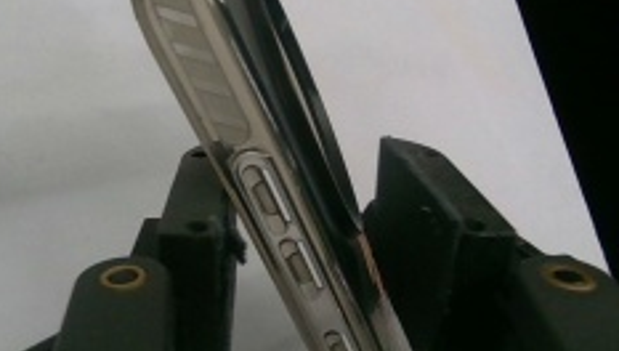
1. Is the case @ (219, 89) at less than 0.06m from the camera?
No.
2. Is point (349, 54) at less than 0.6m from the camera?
Yes.
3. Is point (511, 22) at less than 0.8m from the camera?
Yes.
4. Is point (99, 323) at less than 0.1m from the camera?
Yes.
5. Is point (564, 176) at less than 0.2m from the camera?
No.
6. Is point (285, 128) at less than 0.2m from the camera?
Yes.
